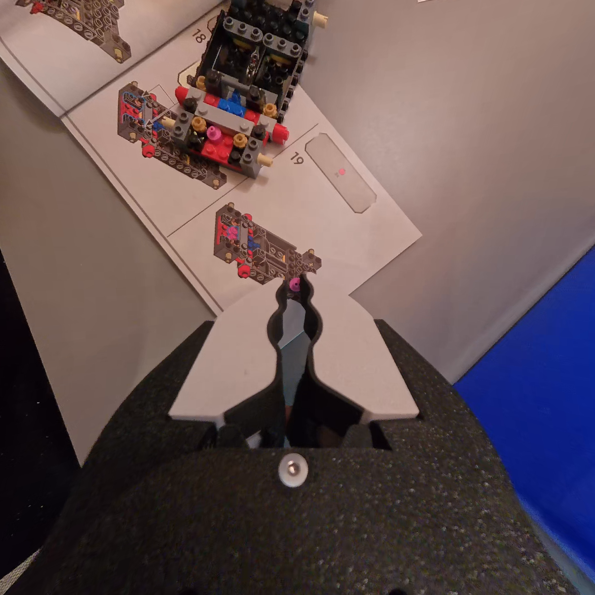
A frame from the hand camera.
> Estimate the distance between the camera and the point at (227, 124).
A: 0.069 meters
B: 0.138 meters
C: 0.543 meters
D: 0.273 meters
B
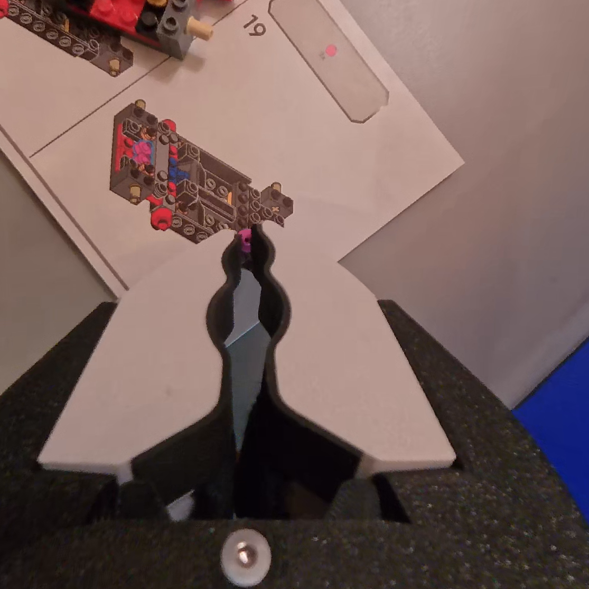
> Estimate the distance between the camera and the point at (422, 84).
A: 0.157 meters
B: 0.276 meters
A
